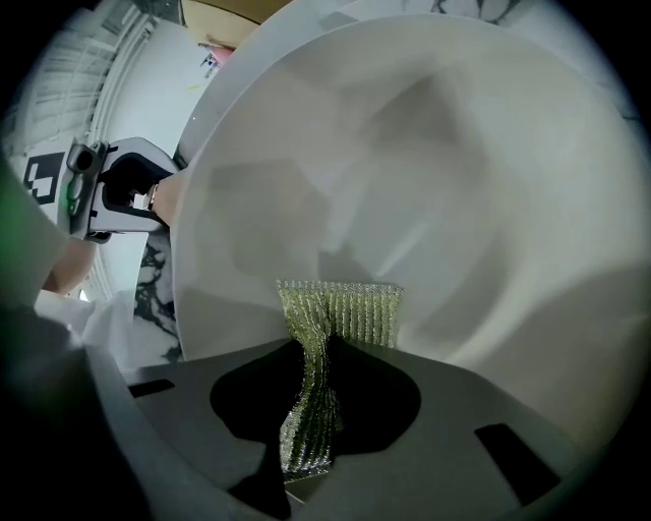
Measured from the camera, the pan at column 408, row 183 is 11 cm away.
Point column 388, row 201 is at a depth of 11 cm.
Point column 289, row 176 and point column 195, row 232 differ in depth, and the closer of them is point column 195, row 232.
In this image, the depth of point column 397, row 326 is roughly 11 cm.
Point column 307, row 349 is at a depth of 10 cm.
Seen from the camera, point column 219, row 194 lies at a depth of 10 cm.
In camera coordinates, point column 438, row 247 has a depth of 10 cm.
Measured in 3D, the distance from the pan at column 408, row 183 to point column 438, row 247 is 6 cm.
